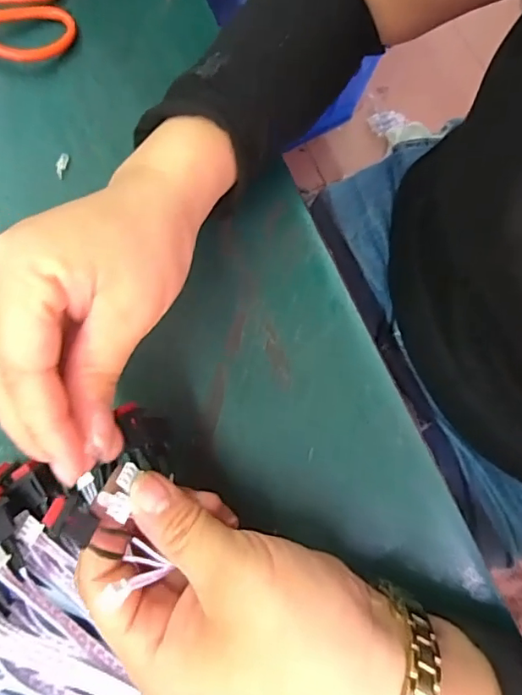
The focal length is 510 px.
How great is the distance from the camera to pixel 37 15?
28.5 centimetres

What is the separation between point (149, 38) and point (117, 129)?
0.077m

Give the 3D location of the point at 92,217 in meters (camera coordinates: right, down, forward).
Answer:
(-0.062, -0.049, 0.174)

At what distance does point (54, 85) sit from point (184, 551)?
11.01 inches

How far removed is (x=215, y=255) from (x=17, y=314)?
0.477 feet

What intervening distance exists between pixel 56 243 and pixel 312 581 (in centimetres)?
14.7

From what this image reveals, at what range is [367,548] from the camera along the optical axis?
284 millimetres

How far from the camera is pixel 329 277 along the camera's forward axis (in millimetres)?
295

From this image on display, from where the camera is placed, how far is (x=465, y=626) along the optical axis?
0.247m

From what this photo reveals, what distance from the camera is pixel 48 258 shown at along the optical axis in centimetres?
16.4

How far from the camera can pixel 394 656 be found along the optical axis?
0.662ft

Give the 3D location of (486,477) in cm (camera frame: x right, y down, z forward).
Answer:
(16.0, 8.5, 41.1)

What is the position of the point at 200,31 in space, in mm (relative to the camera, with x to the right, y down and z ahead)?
(-41, -213, 305)

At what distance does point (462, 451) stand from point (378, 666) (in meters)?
0.244

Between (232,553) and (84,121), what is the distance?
25.4 cm

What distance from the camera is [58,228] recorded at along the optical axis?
0.168 metres

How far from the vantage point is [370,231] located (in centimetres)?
42.6

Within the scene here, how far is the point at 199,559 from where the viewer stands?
200 mm
